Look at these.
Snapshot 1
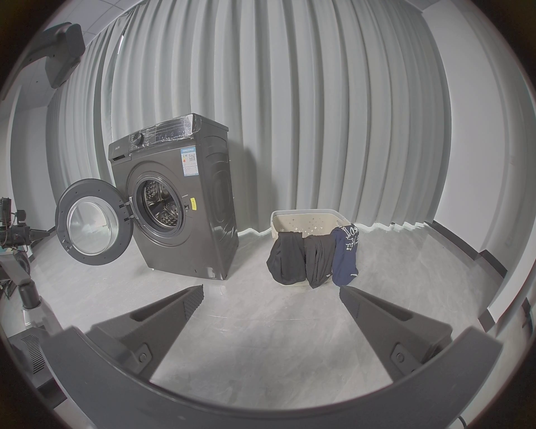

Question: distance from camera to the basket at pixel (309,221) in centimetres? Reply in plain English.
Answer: Its depth is about 84 cm.

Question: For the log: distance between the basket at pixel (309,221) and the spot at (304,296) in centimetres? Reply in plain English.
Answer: Somewhere around 42 cm.

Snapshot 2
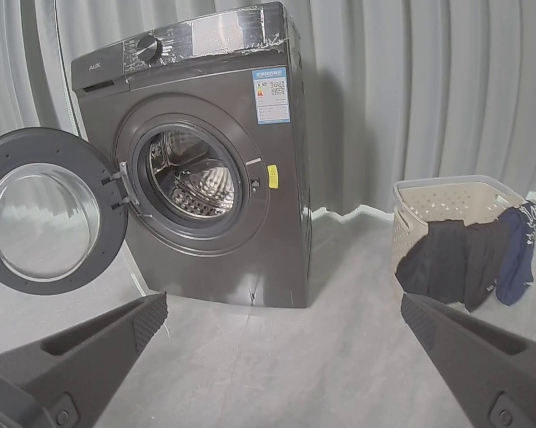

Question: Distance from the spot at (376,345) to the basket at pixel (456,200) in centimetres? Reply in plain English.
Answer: Straight line: 54 cm.

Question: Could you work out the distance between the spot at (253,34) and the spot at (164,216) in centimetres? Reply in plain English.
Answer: The distance is about 53 cm.

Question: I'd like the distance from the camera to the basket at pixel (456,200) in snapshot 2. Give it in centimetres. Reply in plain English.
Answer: It's about 73 cm away.

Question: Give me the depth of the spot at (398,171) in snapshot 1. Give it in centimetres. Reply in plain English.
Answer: Roughly 99 cm from the viewpoint.

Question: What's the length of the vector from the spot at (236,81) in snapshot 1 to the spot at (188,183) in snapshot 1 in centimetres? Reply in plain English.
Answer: Just about 87 cm.

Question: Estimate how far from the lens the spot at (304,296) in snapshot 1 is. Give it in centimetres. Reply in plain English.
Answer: 68 cm from the camera.

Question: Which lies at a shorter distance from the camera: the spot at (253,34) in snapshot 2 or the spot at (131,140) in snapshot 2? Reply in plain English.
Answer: It's the spot at (253,34) in snapshot 2.

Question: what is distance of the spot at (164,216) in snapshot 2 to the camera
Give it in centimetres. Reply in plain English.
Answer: Its depth is about 70 cm.

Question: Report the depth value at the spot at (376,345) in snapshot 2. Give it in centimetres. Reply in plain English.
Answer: The spot at (376,345) in snapshot 2 sits about 65 cm away.

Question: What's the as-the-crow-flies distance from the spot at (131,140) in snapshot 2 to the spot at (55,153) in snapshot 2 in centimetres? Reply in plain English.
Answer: That's roughly 20 cm.

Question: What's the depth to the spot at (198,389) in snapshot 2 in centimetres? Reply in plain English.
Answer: It's 61 cm away.

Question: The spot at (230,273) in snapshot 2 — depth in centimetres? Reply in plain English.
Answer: Maybe 75 cm.

